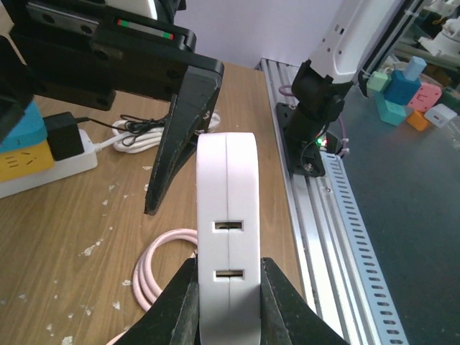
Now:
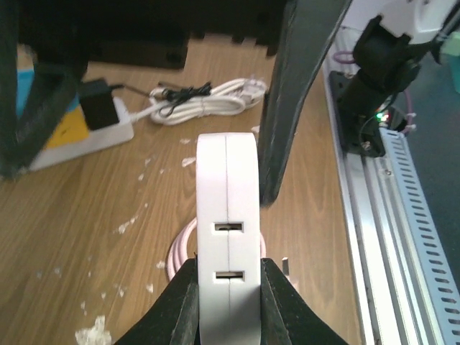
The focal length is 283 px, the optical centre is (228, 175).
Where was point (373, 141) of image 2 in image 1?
[314, 163]
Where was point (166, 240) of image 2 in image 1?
[131, 259]
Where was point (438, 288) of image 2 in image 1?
[372, 286]
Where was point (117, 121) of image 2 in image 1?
[82, 151]
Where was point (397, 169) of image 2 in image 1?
[335, 187]
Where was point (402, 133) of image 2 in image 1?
[339, 155]
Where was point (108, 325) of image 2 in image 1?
[75, 343]
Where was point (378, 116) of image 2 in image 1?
[318, 141]
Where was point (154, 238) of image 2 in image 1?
[119, 258]
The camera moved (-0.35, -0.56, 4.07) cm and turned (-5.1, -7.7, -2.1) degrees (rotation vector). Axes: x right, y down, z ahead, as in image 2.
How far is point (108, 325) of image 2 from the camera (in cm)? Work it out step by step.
Same point in image 1: (75, 343)
Lens distortion: small
Corrected for the turn = (75, 343) rotated by (5.1, 7.7, 2.1) degrees = (122, 298)
Disparity in y = 298 - 325 = -27 px
Pixels from centre = 298 - 175 = 123 px
Depth = (focal length * move down - pixels from centre * move ahead) / disparity = (283 * (-0.56) - 123 * 4.07) / (-27) = (-158.48 - 500.61) / (-27) = -659.09 / (-27) = 24.4 cm
